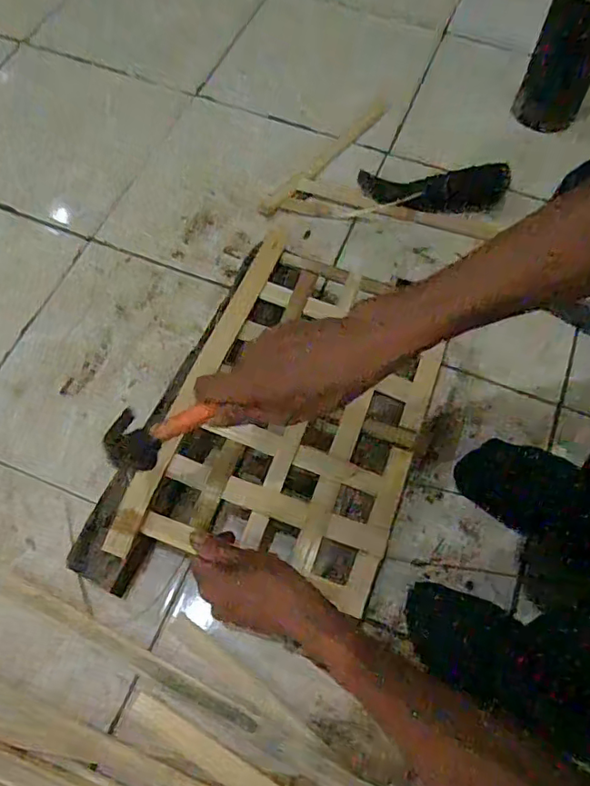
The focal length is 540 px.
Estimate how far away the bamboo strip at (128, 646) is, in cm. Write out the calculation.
Edge pixels: (8, 579), (255, 729)
Actual size ≈ 26.8 cm
Size in pixels = √((255 - 8)² + (729 - 579)²) = 289 px
Depth = focal length × actual size / size in pixels = 540 × 26.8 / 289 = 50.1 cm
